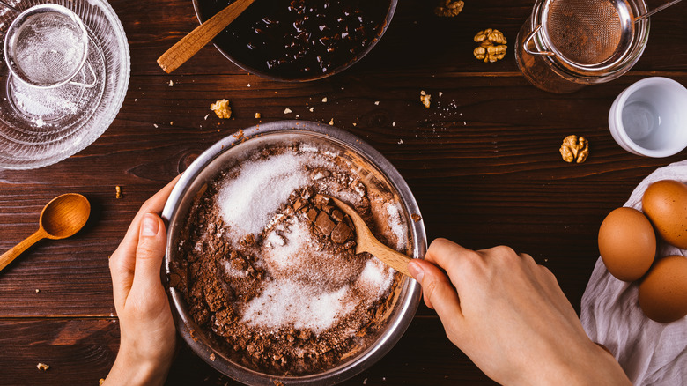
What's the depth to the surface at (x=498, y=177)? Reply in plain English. 41.6 cm.
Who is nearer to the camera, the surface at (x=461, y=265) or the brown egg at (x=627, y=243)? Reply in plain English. It's the surface at (x=461, y=265).
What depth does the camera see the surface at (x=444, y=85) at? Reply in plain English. Somewhere near 41.3 cm.
